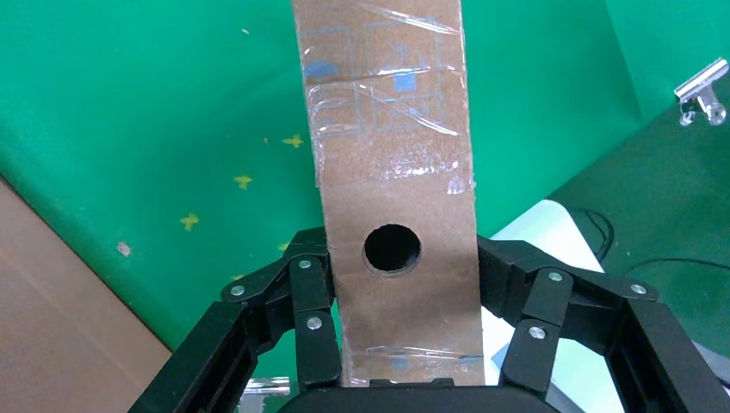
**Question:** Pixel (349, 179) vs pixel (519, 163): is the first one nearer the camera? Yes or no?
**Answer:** Yes.

